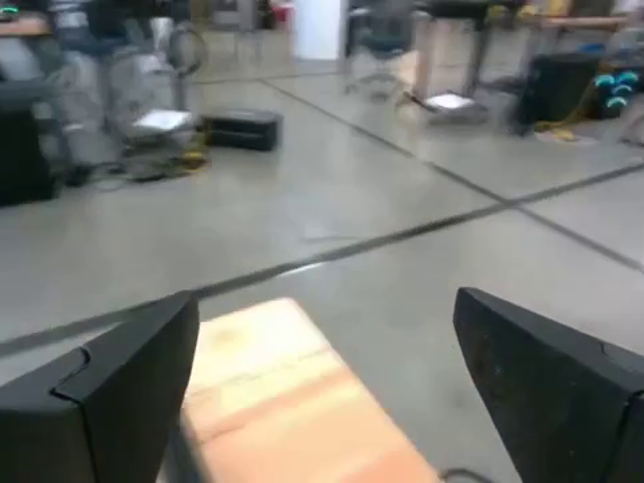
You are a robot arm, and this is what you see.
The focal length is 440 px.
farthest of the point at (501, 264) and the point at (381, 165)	point at (381, 165)
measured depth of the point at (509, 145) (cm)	358
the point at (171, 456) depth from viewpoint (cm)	22
